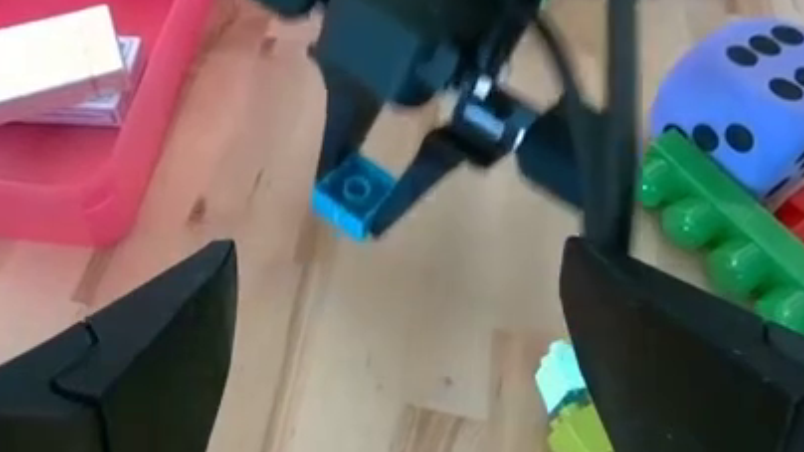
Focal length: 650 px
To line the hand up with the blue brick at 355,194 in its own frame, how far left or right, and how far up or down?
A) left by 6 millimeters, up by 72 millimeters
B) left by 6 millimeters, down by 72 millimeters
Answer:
B) left by 6 millimeters, down by 72 millimeters
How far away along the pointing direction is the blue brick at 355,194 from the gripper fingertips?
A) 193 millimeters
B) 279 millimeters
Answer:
A) 193 millimeters
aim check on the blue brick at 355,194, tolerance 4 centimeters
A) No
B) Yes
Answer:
A) No
